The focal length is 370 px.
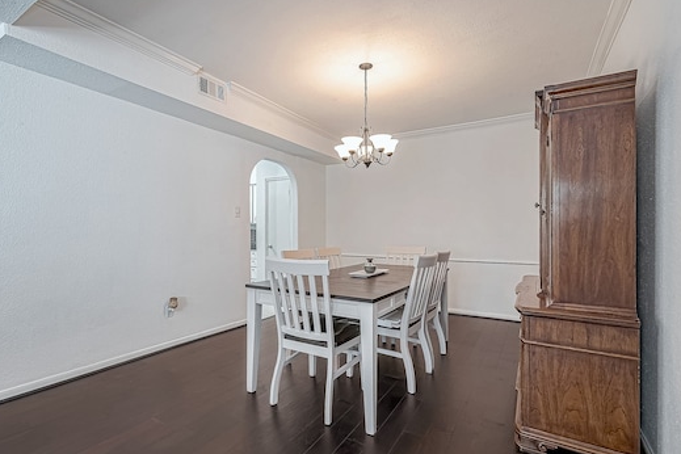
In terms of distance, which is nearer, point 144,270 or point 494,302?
point 144,270

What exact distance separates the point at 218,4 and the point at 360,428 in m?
2.70

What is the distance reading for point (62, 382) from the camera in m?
2.55

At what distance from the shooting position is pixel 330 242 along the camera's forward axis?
5.94 metres

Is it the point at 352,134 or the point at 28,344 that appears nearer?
the point at 28,344

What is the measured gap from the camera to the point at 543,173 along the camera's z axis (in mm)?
2365

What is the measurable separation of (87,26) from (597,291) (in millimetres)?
3417

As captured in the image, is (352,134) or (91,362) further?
(352,134)

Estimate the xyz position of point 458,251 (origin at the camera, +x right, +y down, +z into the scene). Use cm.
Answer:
(155, 33, 497)

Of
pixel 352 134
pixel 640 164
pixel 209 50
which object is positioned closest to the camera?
pixel 640 164

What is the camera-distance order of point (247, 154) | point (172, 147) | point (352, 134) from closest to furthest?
point (172, 147) < point (247, 154) < point (352, 134)

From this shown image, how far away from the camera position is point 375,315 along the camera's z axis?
216cm

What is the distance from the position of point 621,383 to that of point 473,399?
38.3 inches

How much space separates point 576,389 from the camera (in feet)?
5.86

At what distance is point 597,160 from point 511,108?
2.79 meters

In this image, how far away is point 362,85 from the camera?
357cm

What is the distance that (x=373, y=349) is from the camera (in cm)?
212

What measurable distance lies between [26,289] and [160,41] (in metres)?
2.03

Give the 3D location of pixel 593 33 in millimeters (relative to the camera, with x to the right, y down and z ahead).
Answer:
(1783, -1363, 2768)

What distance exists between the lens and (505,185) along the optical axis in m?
4.69

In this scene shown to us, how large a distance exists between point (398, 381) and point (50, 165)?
3.03 m

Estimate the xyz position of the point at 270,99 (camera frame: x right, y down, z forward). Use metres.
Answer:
(-0.75, -1.35, 3.92)

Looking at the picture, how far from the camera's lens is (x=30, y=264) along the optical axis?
8.01ft
